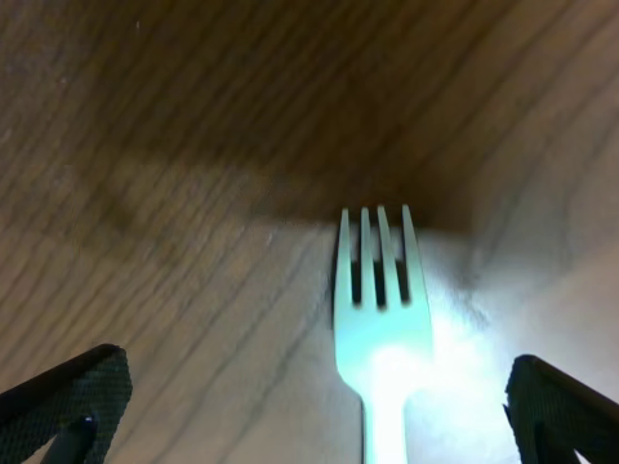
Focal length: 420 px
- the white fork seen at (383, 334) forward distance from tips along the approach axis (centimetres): 1.3
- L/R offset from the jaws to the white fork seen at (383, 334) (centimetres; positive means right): 1.7
